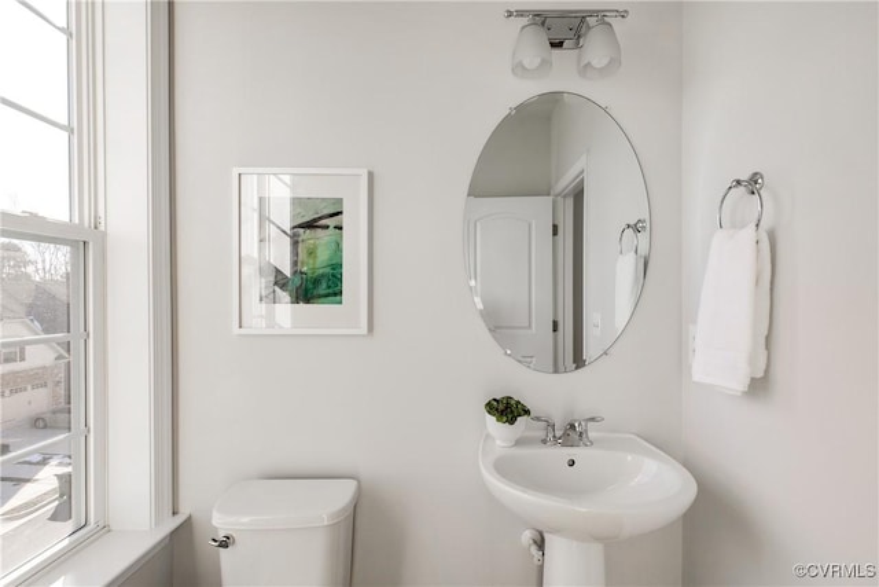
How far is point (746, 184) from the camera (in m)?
1.156
